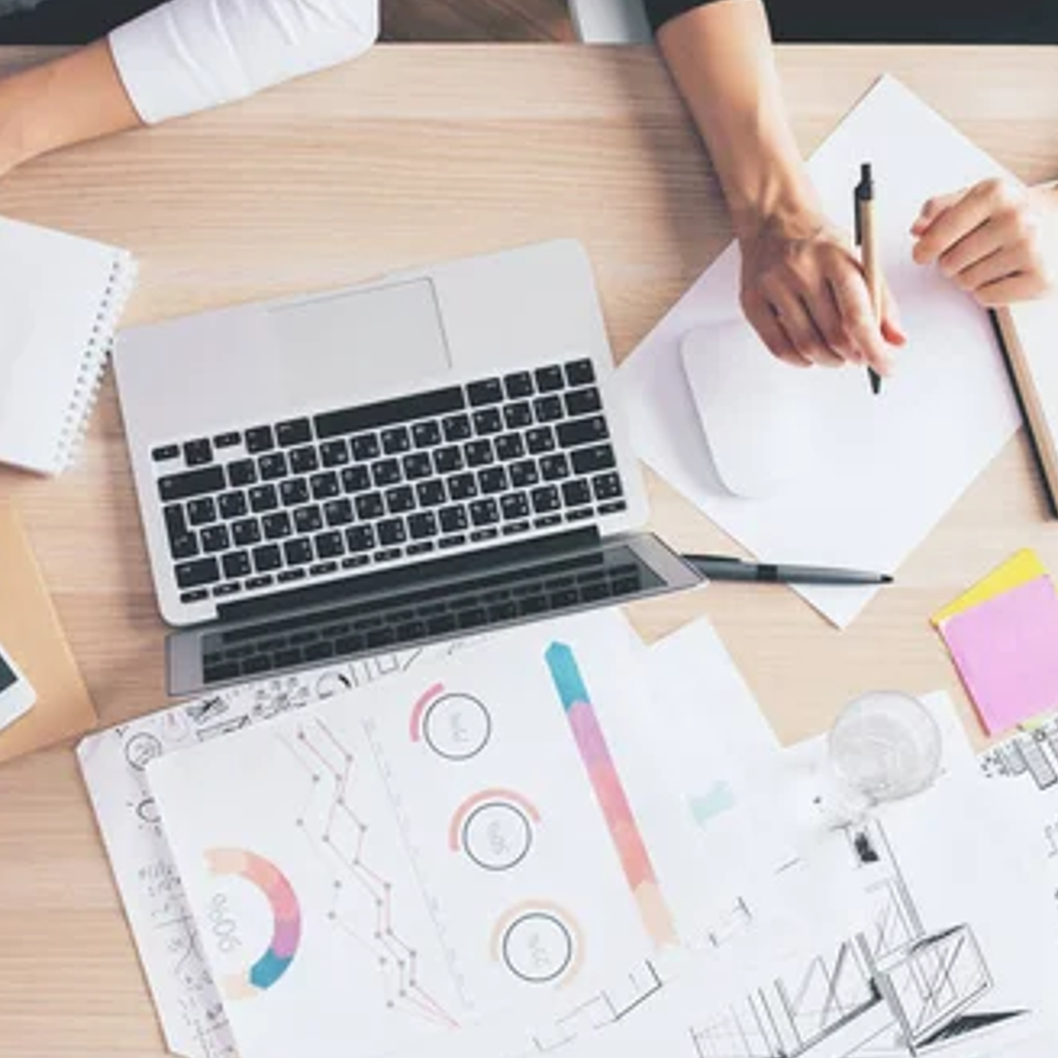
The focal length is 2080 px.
Is the width of the laptop at pixel 382,469 above 0.5 meters?

No

How far is the laptop at pixel 382,469 from where the picture was taken in m?

It's 1.27 meters away.

how long is the laptop keyboard at pixel 388,482 actually, not in the image
(in m)

close to 0.28 meters

Guess how far the laptop keyboard at pixel 388,482 is from the lens. (in m)

About 1.27 meters from the camera.

